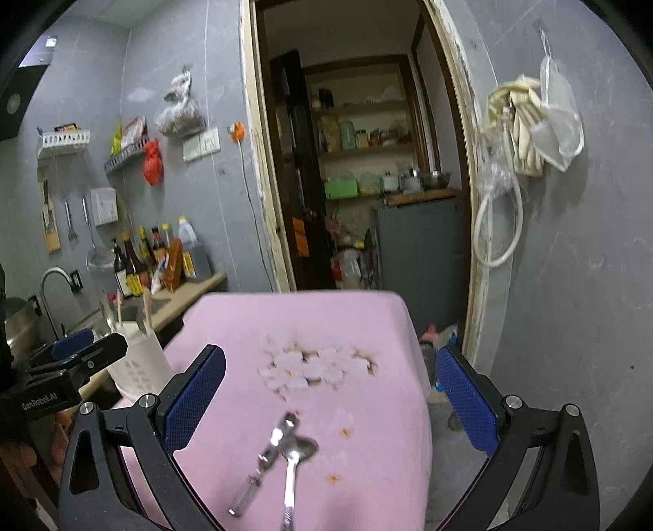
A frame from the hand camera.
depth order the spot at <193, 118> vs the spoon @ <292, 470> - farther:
spot at <193, 118>
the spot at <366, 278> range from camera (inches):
72.7
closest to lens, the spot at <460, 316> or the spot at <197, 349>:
spot at <197, 349>
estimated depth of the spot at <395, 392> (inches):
11.7
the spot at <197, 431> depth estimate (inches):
10.0
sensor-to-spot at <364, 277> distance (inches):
72.3
